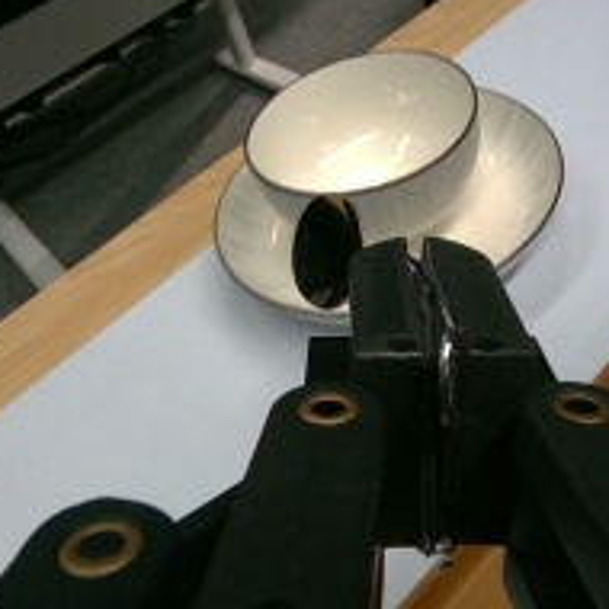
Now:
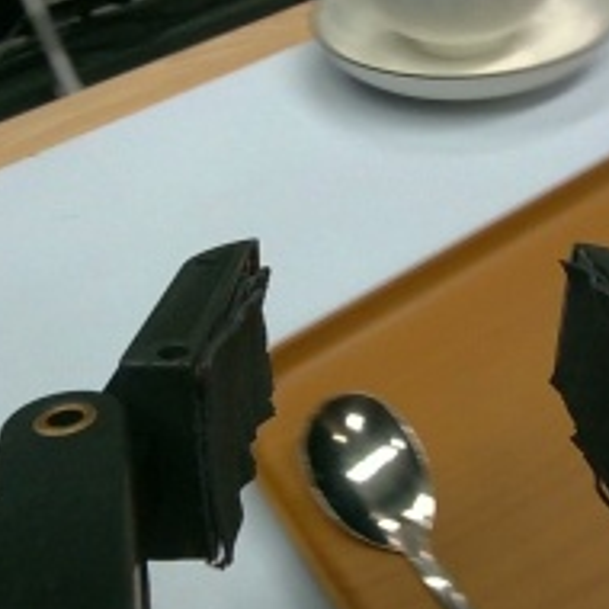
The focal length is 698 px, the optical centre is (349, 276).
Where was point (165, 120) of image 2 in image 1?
[72, 386]
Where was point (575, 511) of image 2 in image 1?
out of view
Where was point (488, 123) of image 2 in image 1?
hidden
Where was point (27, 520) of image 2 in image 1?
on the gripper
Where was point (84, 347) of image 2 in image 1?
out of view
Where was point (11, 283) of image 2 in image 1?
out of view
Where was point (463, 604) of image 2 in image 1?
out of view
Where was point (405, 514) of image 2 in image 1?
out of view
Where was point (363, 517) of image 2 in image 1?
out of view
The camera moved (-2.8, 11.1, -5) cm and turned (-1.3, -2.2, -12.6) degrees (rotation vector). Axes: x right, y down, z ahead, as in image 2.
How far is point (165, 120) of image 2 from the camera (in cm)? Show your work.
Match in image 1: (72, 386)
Lens distortion: small
With the camera's turn undone = (72, 386) rotated by (1.3, 2.2, 12.6) degrees = (88, 309)
Parallax in y = 309 - 120 = 189 px
Pixels from centre = 309 - 276 = 33 px
Depth = (focal length * move down - pixels from centre * move ahead) / parallax = (698 * 11.1 - 33 * (-5)) / 189 = (7747.8 - (-165)) / 189 = 7912.8 / 189 = 41.9 cm
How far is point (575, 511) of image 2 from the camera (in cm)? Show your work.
Match in image 1: out of view, so can't triangulate
Depth ≈ 21.5 cm
